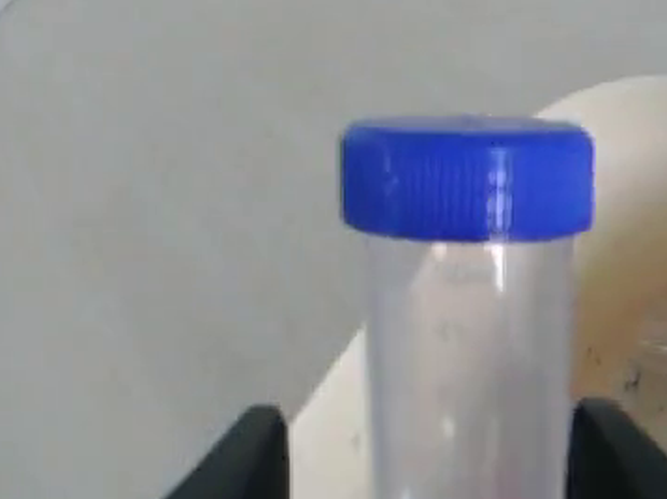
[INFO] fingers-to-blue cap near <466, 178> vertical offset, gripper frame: up 41 millimetres
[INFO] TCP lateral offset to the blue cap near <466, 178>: right 5 millimetres
